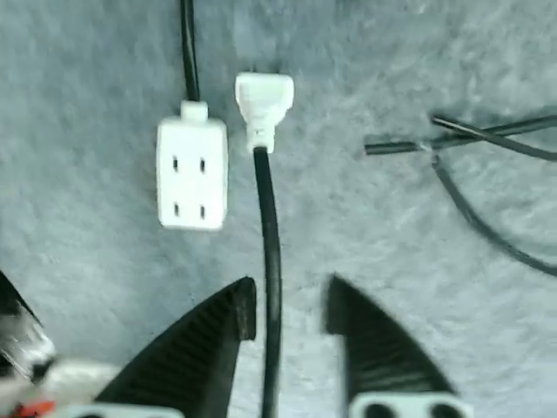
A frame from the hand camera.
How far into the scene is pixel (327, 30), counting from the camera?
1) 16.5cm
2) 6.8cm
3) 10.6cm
1
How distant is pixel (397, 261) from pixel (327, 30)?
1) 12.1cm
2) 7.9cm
1
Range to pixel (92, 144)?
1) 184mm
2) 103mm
1
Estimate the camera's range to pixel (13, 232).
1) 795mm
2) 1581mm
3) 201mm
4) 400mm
3
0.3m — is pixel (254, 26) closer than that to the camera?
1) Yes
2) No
1
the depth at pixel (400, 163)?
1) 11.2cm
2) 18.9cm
2
